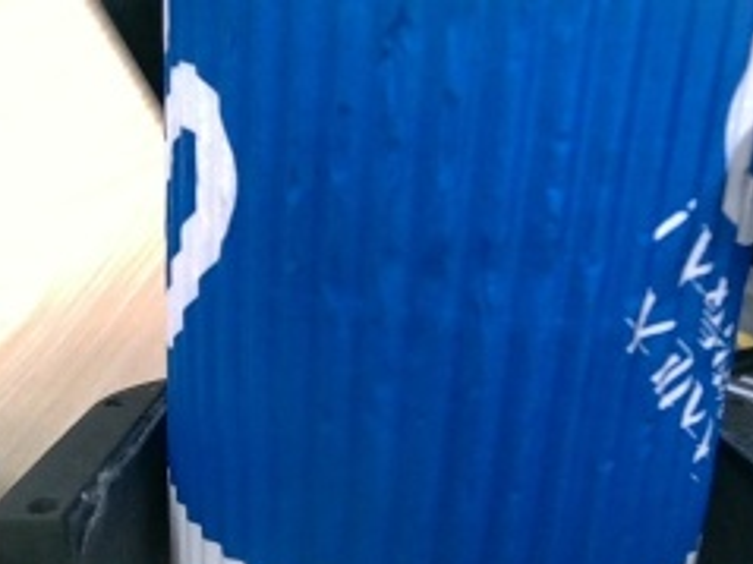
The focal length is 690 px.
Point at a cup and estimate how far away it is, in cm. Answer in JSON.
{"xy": [439, 316], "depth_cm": 5.3}
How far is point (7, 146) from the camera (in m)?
0.316
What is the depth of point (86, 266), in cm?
26.6
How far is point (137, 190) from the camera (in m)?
0.306
